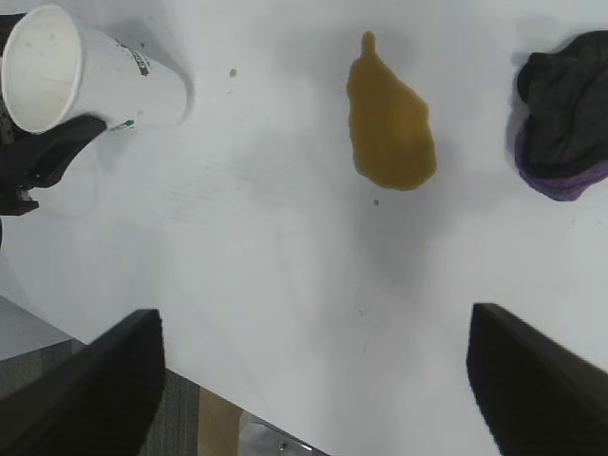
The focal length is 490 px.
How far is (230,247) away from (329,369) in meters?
0.14

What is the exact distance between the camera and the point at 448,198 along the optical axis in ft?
1.07

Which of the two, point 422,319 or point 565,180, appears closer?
point 565,180

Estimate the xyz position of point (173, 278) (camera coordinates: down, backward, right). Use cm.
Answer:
(6.0, -47.2, -12.9)

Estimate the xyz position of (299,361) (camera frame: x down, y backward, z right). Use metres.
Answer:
(0.117, -0.395, -0.006)

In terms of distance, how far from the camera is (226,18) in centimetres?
42.0

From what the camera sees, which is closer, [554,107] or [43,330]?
[554,107]

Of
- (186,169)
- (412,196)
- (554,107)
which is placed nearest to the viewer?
(554,107)

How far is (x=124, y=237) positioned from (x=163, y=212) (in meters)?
0.07

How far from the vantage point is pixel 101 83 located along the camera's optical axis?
0.33m

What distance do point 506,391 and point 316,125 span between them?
1.000 feet

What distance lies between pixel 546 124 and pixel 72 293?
517mm

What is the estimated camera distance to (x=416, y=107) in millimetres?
333

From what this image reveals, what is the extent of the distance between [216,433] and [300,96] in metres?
1.34

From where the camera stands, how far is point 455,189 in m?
0.32

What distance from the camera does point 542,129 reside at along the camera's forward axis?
0.25m

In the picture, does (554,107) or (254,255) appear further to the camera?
(254,255)

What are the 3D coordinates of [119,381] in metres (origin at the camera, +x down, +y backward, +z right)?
(0.030, -0.090, -0.035)

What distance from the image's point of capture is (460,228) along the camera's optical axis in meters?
0.32

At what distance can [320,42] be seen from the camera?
372 mm

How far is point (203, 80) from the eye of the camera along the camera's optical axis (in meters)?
0.44

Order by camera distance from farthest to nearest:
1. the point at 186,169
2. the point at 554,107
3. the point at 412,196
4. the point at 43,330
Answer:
1. the point at 43,330
2. the point at 186,169
3. the point at 412,196
4. the point at 554,107

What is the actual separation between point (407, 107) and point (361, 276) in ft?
0.41
